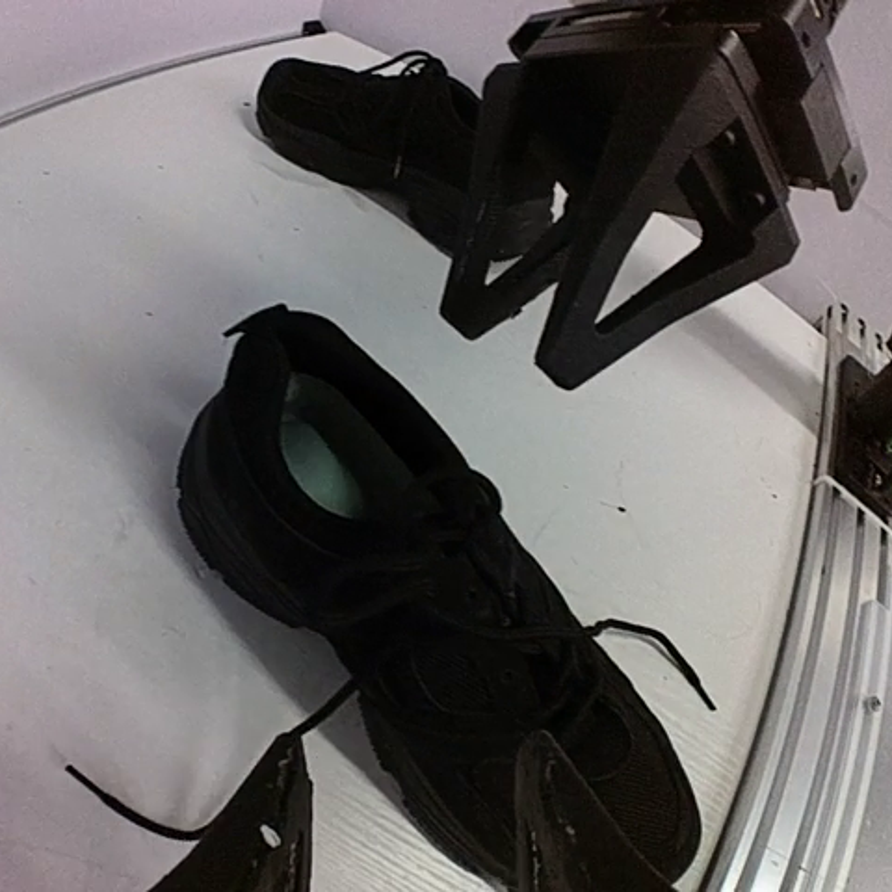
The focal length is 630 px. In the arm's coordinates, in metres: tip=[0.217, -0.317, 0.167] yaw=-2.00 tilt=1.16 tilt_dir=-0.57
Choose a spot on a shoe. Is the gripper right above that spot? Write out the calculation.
Shoe: pixel (365, 129)
Going straight down, the gripper lands at: (300, 822)
Offset right in the image ≈ -0.014 m (as if seen from straight overhead; perspective puts the point's pixel right of the landing spot)
Offset up in the image ≈ 0.432 m
Image right, in the arm's axes = (cos(yaw), sin(yaw)) = (cos(-2.00), sin(-2.00)) = (-0.416, -0.909)
Image up, in the arm's axes = (-sin(yaw), cos(yaw)) = (0.909, -0.416)
Move = offset right × image right + offset up × image up = -0.014 × (-0.416, -0.909) + 0.432 × (0.909, -0.416) = (0.399, -0.167) m
Goal = tip + move = (0.217, -0.317) + (0.399, -0.167) = (0.616, -0.484) m
Distance to move = √(0.399² + (-0.167)²) = 0.433 m
Lined up (within 0.02 m)? 0.433 ≥ 0.02, so no
